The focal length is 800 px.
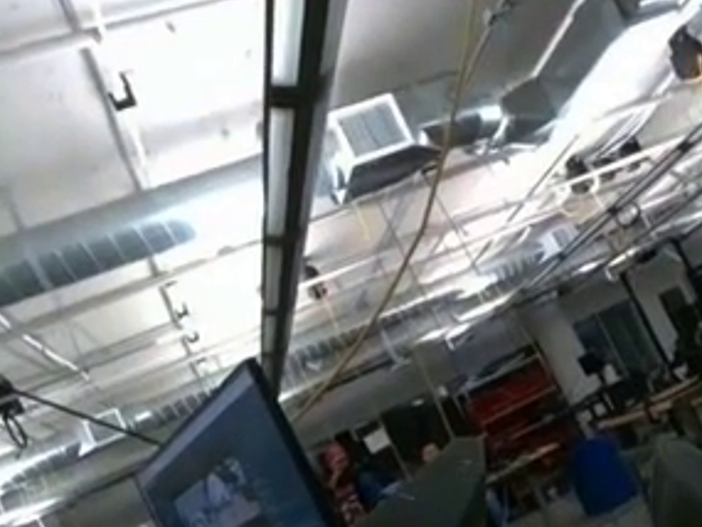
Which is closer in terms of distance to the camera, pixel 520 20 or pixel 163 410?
pixel 520 20

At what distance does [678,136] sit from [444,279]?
2.000 metres

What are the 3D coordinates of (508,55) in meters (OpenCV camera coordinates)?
(0.859, -1.120, 4.346)

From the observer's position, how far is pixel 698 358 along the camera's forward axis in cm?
514.1

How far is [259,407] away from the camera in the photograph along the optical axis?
117.9cm

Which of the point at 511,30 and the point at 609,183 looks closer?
the point at 511,30

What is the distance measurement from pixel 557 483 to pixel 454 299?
164.2 centimetres

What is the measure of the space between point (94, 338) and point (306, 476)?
4539 millimetres

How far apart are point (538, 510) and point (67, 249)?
152.66 inches

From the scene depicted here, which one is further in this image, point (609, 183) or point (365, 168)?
point (609, 183)

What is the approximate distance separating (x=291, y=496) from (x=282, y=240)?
2.195m

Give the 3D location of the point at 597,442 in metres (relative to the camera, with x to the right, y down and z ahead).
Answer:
(1.903, 1.381, 5.911)

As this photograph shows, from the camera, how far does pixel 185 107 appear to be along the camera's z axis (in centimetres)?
377.6

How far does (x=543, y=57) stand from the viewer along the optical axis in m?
4.492

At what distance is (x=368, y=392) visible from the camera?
19.069ft

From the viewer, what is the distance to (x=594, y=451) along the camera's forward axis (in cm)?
594.2

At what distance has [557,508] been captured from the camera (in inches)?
232.71

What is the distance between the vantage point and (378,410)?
576.0 centimetres

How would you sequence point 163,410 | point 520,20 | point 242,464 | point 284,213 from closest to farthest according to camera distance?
point 242,464 < point 284,213 < point 520,20 < point 163,410

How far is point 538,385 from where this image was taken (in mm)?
5704

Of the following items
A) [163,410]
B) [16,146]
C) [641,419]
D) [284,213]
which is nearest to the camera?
[284,213]

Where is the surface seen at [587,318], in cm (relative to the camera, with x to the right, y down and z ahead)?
(175.6, 40.7, 575.6)

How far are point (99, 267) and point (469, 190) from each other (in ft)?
8.873
